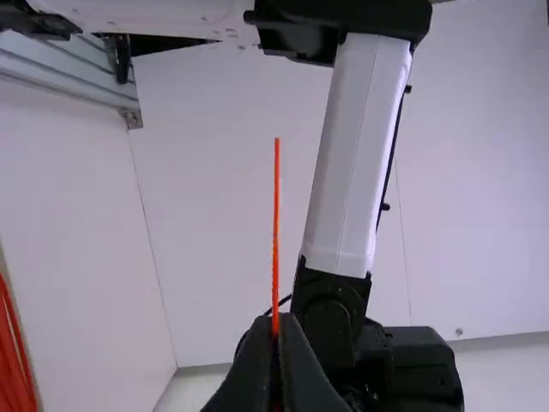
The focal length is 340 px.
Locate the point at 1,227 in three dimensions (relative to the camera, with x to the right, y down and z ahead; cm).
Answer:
(-34.9, 2.3, 42.4)

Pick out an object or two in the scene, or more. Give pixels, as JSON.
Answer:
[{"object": "thin strap", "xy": [276, 233]}]

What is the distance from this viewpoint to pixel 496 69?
28.44 inches

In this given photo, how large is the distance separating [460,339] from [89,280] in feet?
2.731

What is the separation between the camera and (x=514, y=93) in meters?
0.726

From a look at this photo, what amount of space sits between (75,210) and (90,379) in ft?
0.924

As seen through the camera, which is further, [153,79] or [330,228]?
[153,79]

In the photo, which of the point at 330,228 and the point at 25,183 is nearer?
the point at 330,228

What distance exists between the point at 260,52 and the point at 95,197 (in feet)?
1.515

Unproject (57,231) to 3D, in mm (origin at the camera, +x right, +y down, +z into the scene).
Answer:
(-339, 33, 518)

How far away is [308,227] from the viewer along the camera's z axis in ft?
0.856

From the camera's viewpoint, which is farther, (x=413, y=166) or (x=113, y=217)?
(x=413, y=166)

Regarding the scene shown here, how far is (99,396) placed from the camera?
569mm

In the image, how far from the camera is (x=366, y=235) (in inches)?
9.85

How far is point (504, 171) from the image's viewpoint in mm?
750

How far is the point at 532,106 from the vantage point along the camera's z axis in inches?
28.64

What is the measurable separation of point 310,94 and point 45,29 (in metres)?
0.542

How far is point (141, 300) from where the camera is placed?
2.445ft
